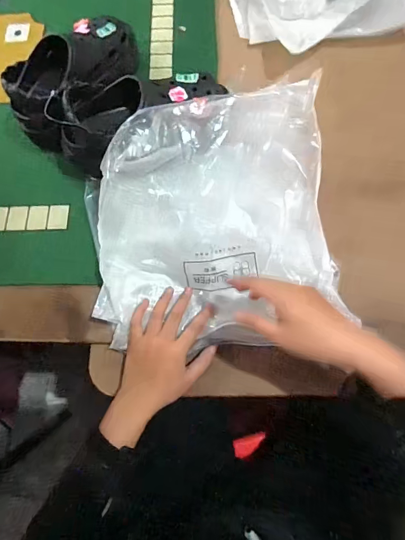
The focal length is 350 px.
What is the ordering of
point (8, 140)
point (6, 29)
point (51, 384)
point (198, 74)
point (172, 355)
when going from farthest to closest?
point (51, 384)
point (6, 29)
point (8, 140)
point (198, 74)
point (172, 355)

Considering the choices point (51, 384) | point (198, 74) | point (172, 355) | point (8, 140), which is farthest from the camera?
point (51, 384)

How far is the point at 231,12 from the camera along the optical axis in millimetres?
635

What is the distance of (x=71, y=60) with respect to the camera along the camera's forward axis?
48.8cm

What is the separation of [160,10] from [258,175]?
425mm

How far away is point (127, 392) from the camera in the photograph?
413mm

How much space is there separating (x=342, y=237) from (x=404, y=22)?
382 millimetres

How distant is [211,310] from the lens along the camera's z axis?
46.8 centimetres

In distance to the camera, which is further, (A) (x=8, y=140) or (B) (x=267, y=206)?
(A) (x=8, y=140)

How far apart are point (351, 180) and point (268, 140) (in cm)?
14.4

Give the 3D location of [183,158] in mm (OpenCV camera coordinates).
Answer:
(-23, -139, 431)

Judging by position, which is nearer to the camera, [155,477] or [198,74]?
[198,74]

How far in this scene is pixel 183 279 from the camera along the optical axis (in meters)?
0.474

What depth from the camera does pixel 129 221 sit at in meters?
0.456

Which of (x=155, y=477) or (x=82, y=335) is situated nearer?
(x=82, y=335)

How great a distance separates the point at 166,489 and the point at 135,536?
0.247 feet

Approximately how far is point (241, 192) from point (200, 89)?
0.163 m

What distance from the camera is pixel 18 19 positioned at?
25.10 inches

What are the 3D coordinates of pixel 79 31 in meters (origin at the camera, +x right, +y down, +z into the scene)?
(-0.182, -0.353, 0.512)

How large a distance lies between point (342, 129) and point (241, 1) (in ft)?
1.195

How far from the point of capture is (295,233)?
0.462 meters

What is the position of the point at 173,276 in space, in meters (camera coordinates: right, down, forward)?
(-0.040, 0.008, 0.474)

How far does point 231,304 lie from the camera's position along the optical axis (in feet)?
1.524
